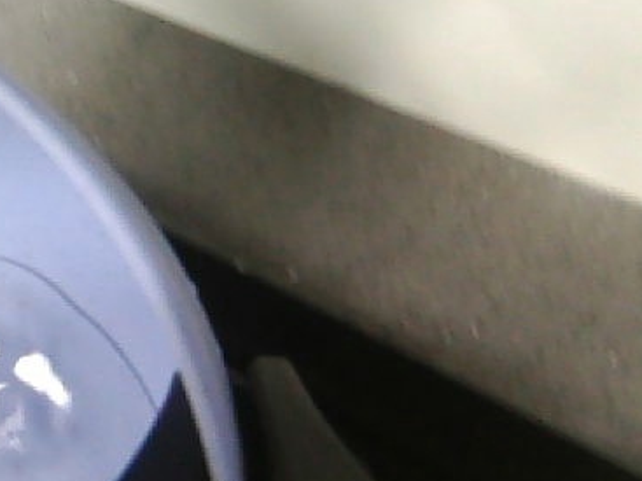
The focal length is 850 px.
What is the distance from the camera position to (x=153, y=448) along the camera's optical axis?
9.0 centimetres

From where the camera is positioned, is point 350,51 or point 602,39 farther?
point 350,51

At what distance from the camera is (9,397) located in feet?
0.49

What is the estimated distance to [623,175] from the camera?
1.228ft

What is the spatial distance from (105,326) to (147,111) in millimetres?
294

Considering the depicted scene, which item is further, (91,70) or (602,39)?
(91,70)

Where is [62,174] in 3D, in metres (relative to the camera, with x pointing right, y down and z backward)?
(-0.040, -0.010, -0.129)

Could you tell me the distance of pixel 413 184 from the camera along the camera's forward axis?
1.283 feet

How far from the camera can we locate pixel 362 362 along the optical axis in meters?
0.35

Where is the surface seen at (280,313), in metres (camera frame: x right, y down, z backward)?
(-0.017, 0.031, -0.363)

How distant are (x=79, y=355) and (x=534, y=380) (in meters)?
0.24

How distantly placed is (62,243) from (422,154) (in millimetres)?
277

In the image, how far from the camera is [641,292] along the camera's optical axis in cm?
36.4

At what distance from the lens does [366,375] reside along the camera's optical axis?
0.35 m

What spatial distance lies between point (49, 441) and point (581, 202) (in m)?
0.29

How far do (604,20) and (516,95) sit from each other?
0.190 feet

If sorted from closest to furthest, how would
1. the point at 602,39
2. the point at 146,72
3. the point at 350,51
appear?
the point at 602,39
the point at 350,51
the point at 146,72

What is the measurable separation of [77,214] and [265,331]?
231 millimetres

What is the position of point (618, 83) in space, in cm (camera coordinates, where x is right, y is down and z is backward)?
(11.0, -5.9, -33.1)

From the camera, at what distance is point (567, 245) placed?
0.37m

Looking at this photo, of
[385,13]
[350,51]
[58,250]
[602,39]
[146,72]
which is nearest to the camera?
[58,250]

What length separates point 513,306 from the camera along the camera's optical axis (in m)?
0.36
